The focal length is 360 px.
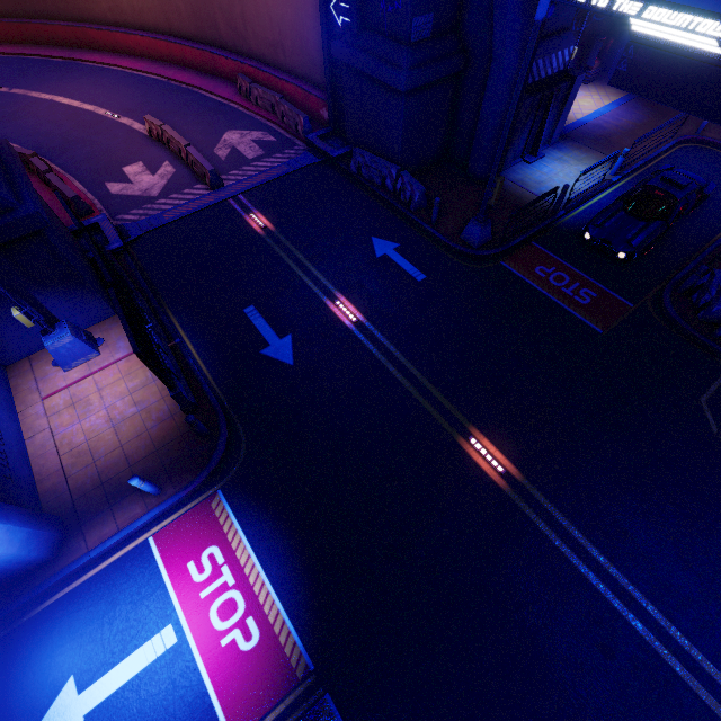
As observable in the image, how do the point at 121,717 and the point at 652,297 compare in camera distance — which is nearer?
the point at 121,717

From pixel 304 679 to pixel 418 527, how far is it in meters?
3.68

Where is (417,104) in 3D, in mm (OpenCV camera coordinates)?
(2183, -9836, 13836)

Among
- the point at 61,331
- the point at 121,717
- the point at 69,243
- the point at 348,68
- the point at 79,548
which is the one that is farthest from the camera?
the point at 348,68

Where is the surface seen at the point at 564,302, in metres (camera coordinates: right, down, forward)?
(6.91, -1.96, 12.19)

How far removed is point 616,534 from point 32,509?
13.2 meters

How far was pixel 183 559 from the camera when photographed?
8273 millimetres

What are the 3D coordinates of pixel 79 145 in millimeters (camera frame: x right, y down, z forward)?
(-14449, -11032, 18531)

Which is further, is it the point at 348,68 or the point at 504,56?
the point at 348,68

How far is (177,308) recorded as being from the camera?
488 inches

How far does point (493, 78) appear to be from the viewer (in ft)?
42.1

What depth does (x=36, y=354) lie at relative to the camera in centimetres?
1123

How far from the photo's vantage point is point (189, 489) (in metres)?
8.92

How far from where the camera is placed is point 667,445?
9.47 m

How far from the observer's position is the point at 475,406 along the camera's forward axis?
10188mm

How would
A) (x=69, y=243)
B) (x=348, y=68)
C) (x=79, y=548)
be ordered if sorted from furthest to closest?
1. (x=348, y=68)
2. (x=69, y=243)
3. (x=79, y=548)

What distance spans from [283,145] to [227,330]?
38.2 ft

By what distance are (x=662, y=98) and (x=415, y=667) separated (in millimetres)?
12587

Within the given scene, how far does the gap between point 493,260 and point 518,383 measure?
205 inches

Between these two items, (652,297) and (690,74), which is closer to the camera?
(690,74)

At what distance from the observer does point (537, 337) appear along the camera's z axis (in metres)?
11.4

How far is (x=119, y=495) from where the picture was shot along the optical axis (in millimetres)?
8883

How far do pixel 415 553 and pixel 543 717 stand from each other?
11.4 ft
